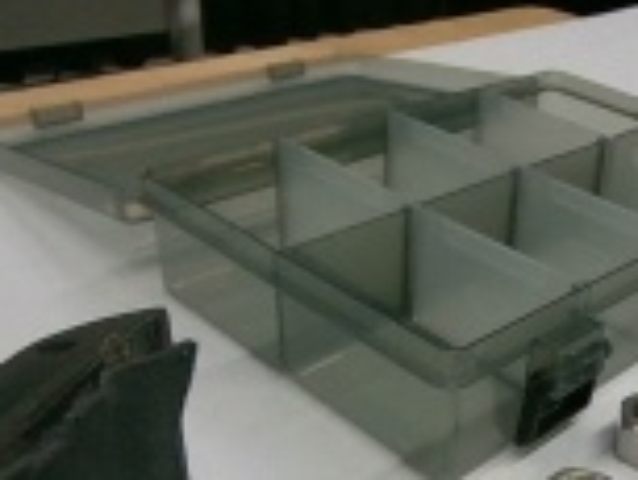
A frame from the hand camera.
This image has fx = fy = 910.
Can you tell how much farther the camera is from the surface at column 289, row 10 than from the surface at column 47, row 323?
A) 2.38 m
B) 4.34 m
Answer: A
Between the surface at column 123, row 22 and the surface at column 456, row 123, which is nearer the lens?
A) the surface at column 456, row 123
B) the surface at column 123, row 22
Answer: A
Estimate the distance from the camera to the surface at column 123, row 402.
A) 0.08 m
B) 0.15 m
C) 0.03 m
D) 0.05 m
Answer: A
is the surface at column 277, row 198 more distant from the lens than the surface at column 64, row 114
A) No
B) Yes
Answer: A
how far is the surface at column 47, row 323 from the surface at column 123, row 22 in real life
A) 1.71 m
B) 4.81 m
C) 2.87 m
Answer: A
For the log: distance between the surface at column 277, row 198 and the surface at column 289, row 10?
A) 4.14 m
B) 7.04 m
C) 2.43 m
Answer: C
